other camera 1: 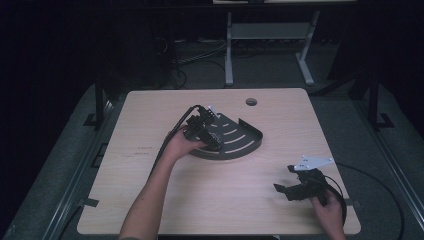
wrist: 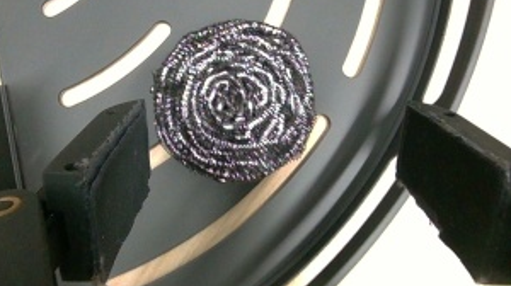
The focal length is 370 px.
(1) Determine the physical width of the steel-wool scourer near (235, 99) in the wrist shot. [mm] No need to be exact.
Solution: 53 mm
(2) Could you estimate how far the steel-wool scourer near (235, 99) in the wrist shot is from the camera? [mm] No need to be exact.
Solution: 120 mm
